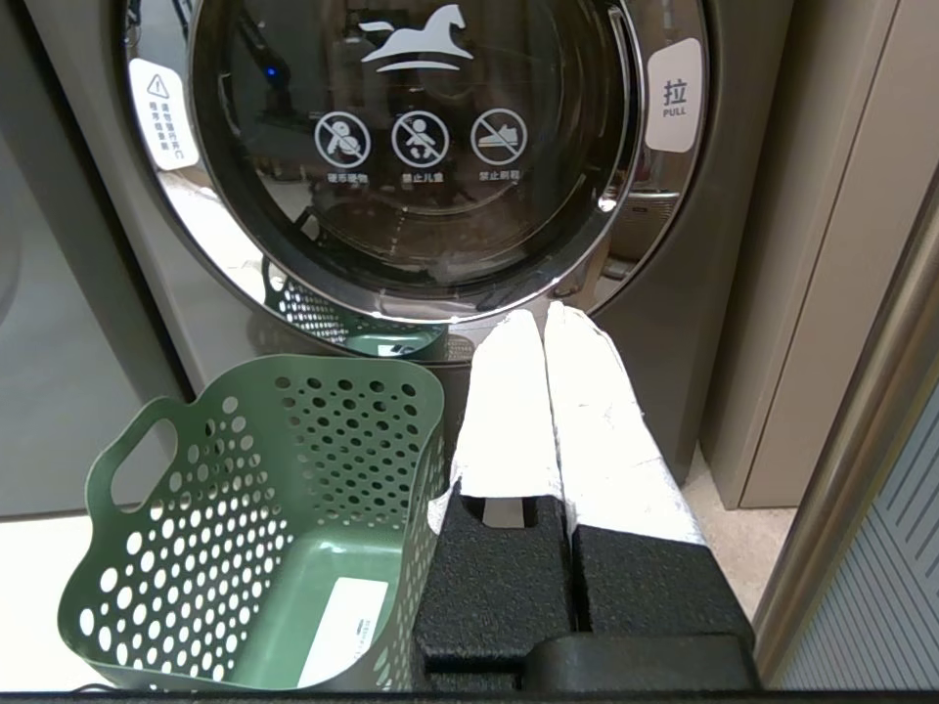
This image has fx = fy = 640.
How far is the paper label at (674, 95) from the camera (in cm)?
54.6
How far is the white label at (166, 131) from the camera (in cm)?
54.7
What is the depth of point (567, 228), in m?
0.664
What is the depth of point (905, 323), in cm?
29.8
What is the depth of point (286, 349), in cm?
76.0
